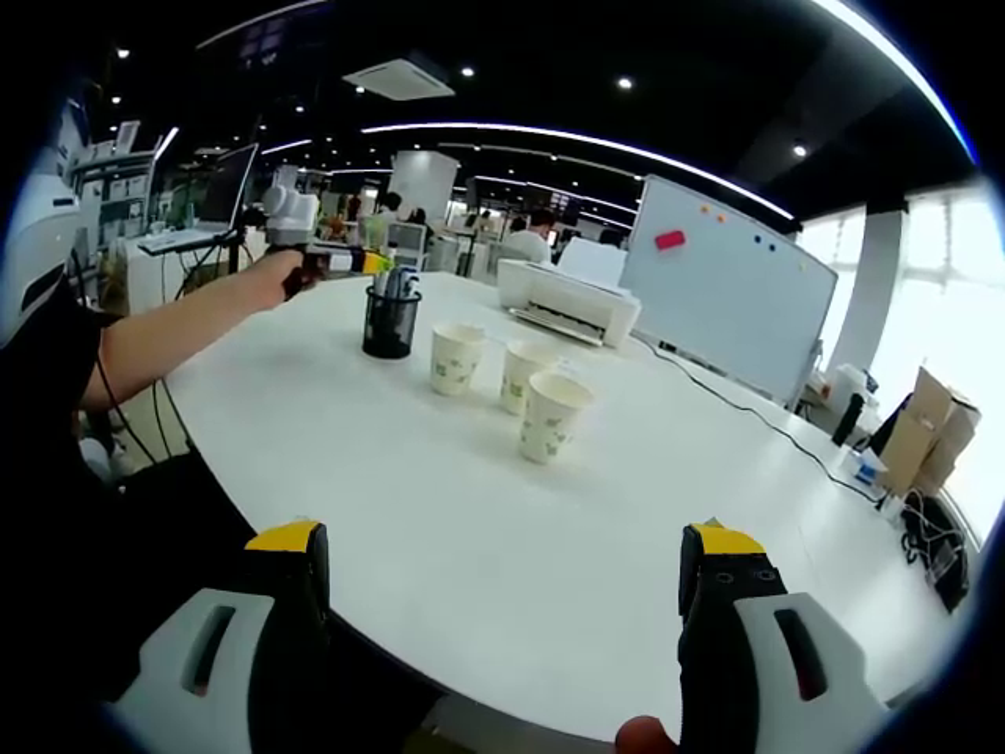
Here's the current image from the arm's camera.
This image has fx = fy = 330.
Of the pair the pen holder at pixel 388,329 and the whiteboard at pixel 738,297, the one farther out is the whiteboard.
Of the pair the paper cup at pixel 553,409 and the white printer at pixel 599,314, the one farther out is the white printer.
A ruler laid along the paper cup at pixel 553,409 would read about 9.9 cm.
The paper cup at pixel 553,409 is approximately 5.5 cm in width.
